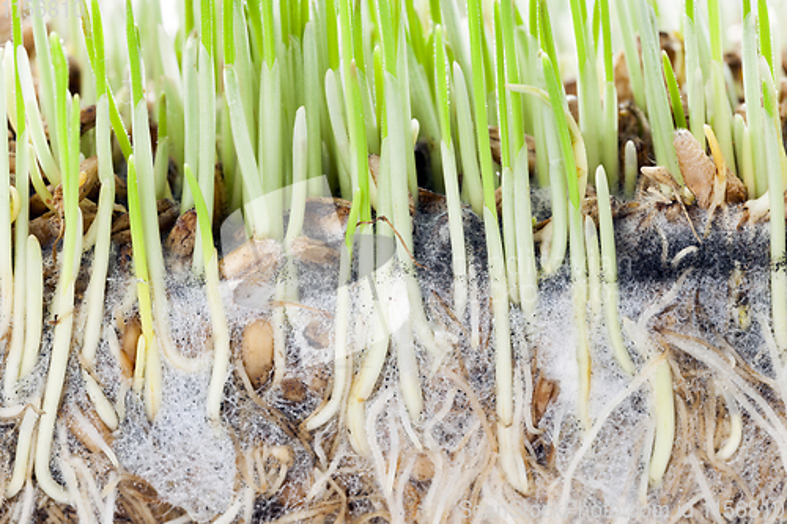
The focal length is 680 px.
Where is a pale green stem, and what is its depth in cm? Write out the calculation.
Position in the image: (57, 364)
Edges: (44, 490), (76, 210)
Size in pixels = sqrt((76 - 44)^2 + (490 - 210)^2) = 282 px
Real size: about 2.9 cm
Distance = focal length * real size / size in pixels = 680 * 2.9 / 282 = 7.0 cm
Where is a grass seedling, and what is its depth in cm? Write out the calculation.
Position in the image: (66, 274)
Edges: (54, 498), (57, 38)
Size in pixels = sqrt((57 - 54)^2 + (498 - 38)^2) = 460 px
Real size: about 4.8 cm
Distance = focal length * real size / size in pixels = 680 * 4.8 / 460 = 7.1 cm
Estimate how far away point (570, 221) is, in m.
0.07
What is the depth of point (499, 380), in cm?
7.1
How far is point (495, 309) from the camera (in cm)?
7.1
